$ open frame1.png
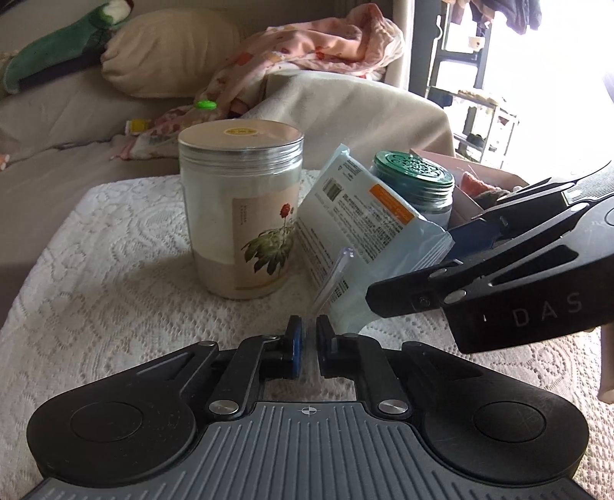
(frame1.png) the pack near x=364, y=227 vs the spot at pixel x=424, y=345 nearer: the spot at pixel x=424, y=345
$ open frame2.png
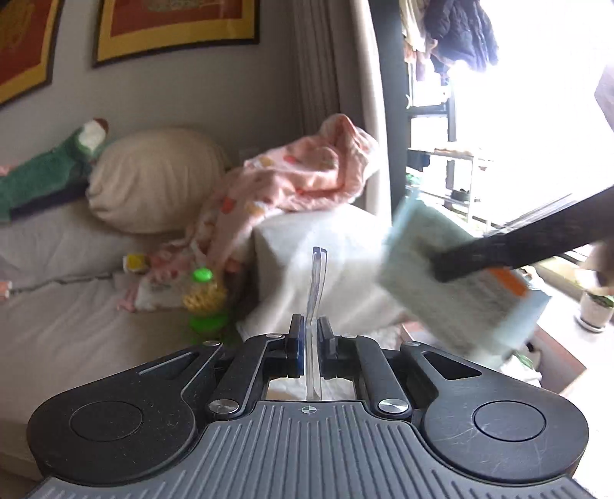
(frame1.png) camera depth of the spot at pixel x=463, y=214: 21 cm
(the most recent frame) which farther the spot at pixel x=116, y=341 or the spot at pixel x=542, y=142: the spot at pixel x=542, y=142
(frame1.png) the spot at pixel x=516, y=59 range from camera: 147 cm
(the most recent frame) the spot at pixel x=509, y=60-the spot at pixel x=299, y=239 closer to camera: the spot at pixel x=299, y=239
